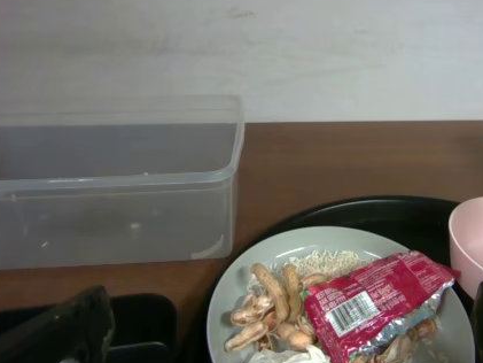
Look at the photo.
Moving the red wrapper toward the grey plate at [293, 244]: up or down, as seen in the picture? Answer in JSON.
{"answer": "up"}
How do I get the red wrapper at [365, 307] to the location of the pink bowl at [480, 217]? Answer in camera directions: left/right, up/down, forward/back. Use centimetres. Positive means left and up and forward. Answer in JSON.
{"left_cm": -12.3, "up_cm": 4.8, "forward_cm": 9.3}
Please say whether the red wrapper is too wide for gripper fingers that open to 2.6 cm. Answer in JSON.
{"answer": true}
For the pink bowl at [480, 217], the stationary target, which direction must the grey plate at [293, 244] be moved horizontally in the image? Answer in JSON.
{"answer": "right"}
